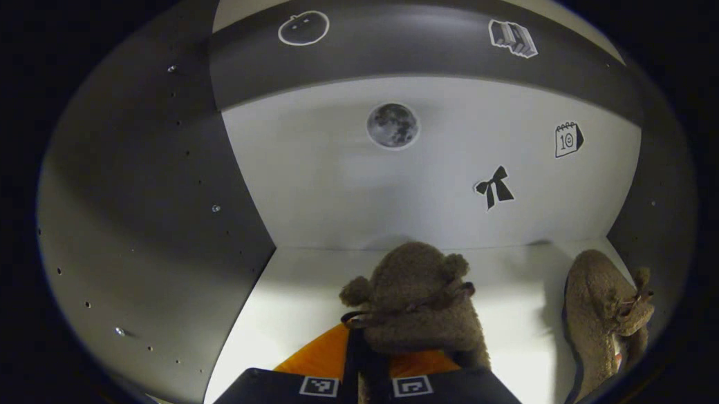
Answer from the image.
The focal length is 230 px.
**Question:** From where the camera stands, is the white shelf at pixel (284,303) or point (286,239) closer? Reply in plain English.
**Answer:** In this photo, of the white shelf at pixel (284,303) and point (286,239), the one closer to the camera is the white shelf at pixel (284,303).

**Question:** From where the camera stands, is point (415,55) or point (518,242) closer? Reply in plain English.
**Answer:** In this photo, of point (415,55) and point (518,242), the one closer to the camera is point (415,55).

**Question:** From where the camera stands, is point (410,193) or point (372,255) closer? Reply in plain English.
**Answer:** In this photo, of point (410,193) and point (372,255), the one closer to the camera is point (410,193).

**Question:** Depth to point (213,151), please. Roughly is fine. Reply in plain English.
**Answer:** The z-distance from the camera to point (213,151) is 174 mm.

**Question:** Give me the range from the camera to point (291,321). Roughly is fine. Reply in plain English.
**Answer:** Relative to the camera, point (291,321) sits at a depth of 182 mm.

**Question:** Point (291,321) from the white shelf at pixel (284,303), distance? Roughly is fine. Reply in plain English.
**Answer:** Point (291,321) and the white shelf at pixel (284,303) are 27 mm apart.

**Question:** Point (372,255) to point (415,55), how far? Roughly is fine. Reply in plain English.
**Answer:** The Euclidean distance from point (372,255) to point (415,55) measures 234 mm.

